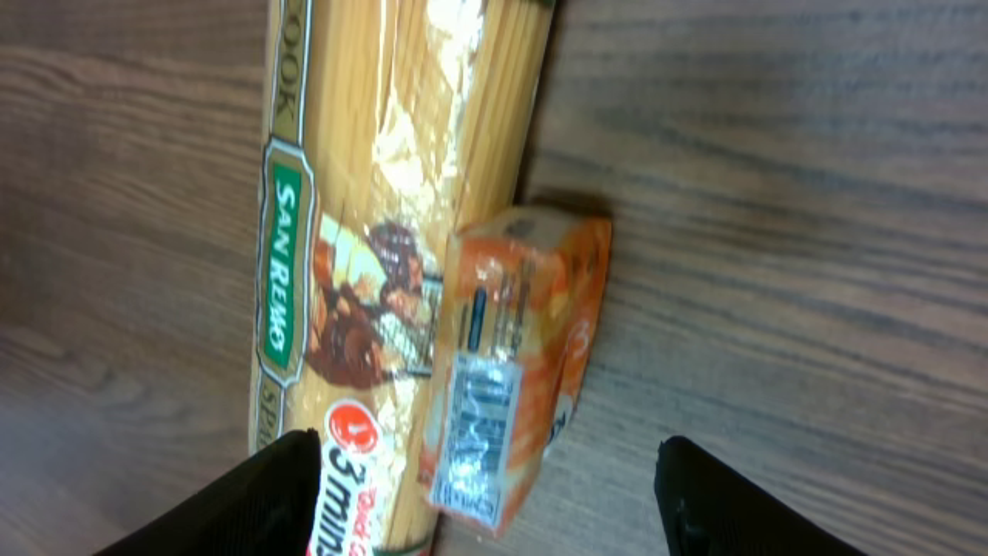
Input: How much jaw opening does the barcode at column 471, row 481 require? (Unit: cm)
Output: 1.5 cm
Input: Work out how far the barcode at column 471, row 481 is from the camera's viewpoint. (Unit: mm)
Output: 117 mm
